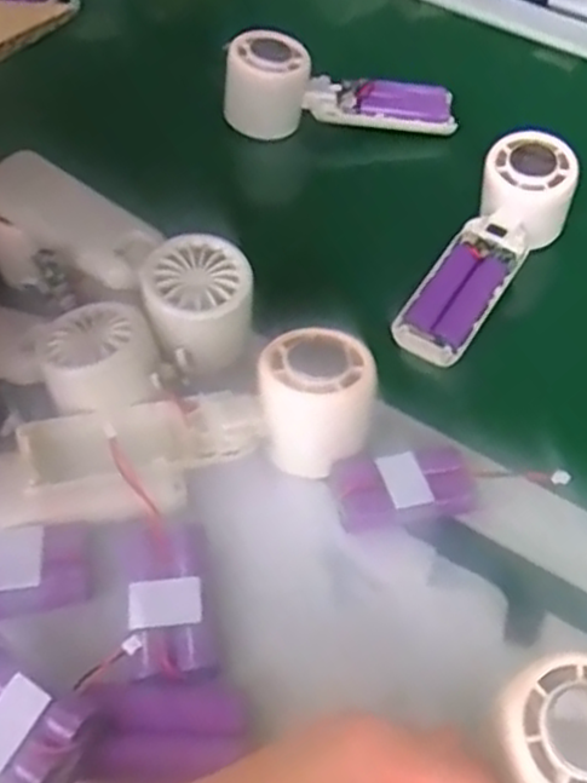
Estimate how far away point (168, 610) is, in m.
0.364
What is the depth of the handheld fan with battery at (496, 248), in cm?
53.0
